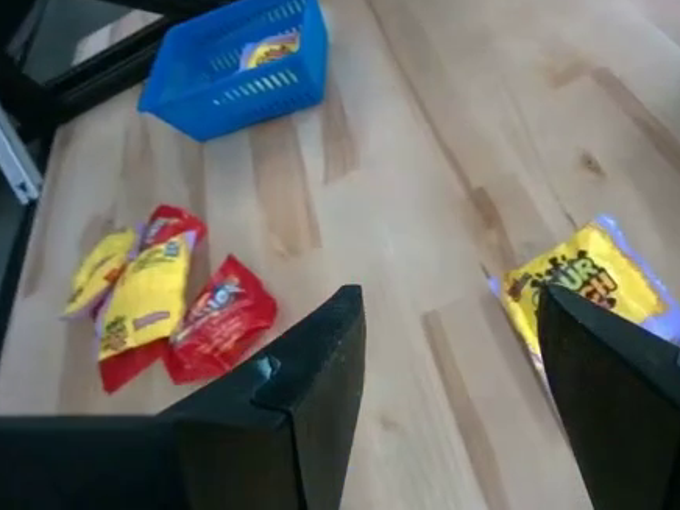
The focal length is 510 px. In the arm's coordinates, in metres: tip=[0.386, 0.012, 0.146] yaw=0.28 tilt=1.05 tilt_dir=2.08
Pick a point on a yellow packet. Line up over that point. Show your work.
Yellow packet: at (102, 265)
Spot straight below the gripper: (569, 462)
Offset right in the picture: about -0.297 m
Offset up in the picture: about 0.146 m
Picture right, in the arm's axes = (cos(yaw), sin(yaw)) = (cos(0.28), sin(0.28)) = (0.961, 0.276)
Picture up, in the arm's axes = (-sin(yaw), cos(yaw)) = (-0.276, 0.961)
Move = offset right * picture right + offset up * picture up = -0.297 * (0.961, 0.276) + 0.146 * (-0.276, 0.961) = (-0.326, 0.058) m
Goal = tip + move = (0.386, 0.012) + (-0.326, 0.058) = (0.060, 0.070) m
Length of the move = sqrt((-0.326)^2 + 0.058^2) = 0.331 m
Lined up before moving (within 0.02 m)? 0.331 >= 0.02, so no
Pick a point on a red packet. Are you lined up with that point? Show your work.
Red packet: at (230, 315)
Spot straight below the gripper: (569, 462)
Offset right in the picture: about -0.185 m
Offset up in the picture: about 0.095 m
Picture right, in the arm's axes = (cos(yaw), sin(yaw)) = (cos(0.28), sin(0.28)) = (0.961, 0.276)
Picture up, in the arm's axes = (-sin(yaw), cos(yaw)) = (-0.276, 0.961)
Move = offset right * picture right + offset up * picture up = -0.185 * (0.961, 0.276) + 0.095 * (-0.276, 0.961) = (-0.204, 0.040) m
Goal = tip + move = (0.386, 0.012) + (-0.204, 0.040) = (0.182, 0.052) m
Length of the move = sqrt((-0.204)^2 + 0.040^2) = 0.208 m
Lined up (within 0.02 m)? 0.208 >= 0.02, so no
